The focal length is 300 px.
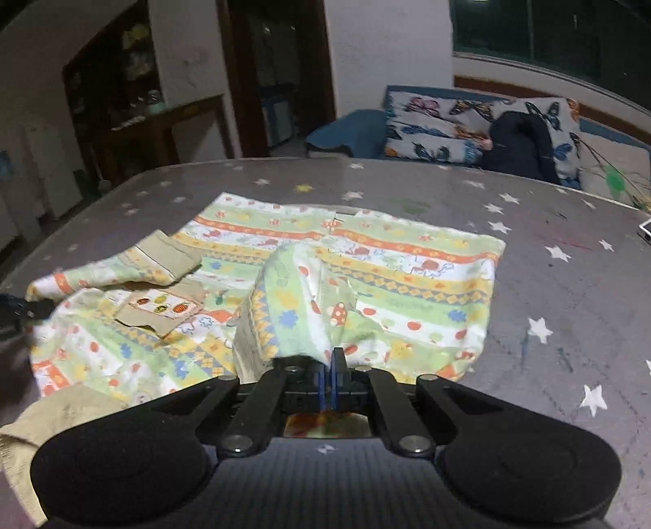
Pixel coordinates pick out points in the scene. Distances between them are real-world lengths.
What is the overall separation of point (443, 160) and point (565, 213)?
116.0cm

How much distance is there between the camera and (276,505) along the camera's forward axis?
0.04m

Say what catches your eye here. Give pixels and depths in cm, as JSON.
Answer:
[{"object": "shirt", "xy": [366, 260], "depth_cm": 26.0}, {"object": "blue sofa", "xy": [350, 130], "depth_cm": 119.3}]

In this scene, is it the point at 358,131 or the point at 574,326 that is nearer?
the point at 574,326

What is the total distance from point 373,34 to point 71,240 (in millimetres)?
1895

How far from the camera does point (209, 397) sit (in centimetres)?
7.7

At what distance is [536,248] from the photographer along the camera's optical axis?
0.817ft

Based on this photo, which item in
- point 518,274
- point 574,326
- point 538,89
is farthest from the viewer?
point 538,89

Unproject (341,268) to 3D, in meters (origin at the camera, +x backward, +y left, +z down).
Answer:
(-0.255, -0.012, -0.012)

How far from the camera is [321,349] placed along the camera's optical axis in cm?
12.5

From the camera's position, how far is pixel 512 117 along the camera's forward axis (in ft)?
3.31

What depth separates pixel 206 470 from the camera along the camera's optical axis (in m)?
0.04

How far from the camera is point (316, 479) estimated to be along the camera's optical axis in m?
0.05

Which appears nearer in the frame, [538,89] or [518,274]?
[518,274]

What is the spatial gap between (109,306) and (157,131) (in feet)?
6.12

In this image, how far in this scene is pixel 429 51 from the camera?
4.382ft

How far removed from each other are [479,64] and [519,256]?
83.97 inches

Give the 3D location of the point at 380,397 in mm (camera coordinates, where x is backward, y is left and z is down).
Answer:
(-79, -15, 32)
